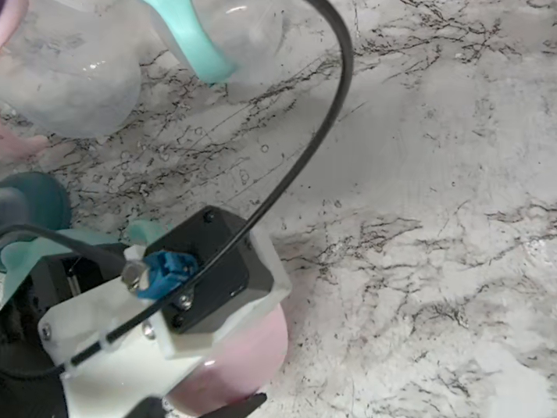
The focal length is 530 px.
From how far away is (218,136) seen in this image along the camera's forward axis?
38.8 centimetres

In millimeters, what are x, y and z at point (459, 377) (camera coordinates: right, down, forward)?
(105, 88, 298)

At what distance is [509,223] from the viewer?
301 millimetres

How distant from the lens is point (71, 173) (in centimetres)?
42.7

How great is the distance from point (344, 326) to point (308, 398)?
0.142 ft

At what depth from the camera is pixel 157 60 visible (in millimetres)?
421

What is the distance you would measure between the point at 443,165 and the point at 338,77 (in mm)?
95

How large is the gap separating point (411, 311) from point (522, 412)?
3.08 inches

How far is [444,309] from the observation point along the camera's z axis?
0.308m

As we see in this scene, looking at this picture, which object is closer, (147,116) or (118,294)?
(118,294)

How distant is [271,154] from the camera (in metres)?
0.369

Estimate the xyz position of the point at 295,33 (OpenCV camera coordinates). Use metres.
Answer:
(0.014, -0.122, 0.381)

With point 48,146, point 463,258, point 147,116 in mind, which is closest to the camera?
point 463,258

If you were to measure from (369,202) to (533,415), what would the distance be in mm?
147

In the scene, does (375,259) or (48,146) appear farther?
(48,146)

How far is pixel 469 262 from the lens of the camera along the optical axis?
306 millimetres

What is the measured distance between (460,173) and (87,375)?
0.223 m

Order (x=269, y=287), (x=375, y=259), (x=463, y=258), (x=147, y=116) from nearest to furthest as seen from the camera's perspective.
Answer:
(x=269, y=287) → (x=463, y=258) → (x=375, y=259) → (x=147, y=116)

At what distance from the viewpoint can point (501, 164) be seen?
309 mm

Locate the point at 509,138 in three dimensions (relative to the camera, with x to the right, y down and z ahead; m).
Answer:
(0.147, -0.042, 0.310)

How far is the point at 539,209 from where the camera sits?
0.971 ft

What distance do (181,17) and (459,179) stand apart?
0.606 ft

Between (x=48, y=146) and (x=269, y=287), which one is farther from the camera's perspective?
(x=48, y=146)
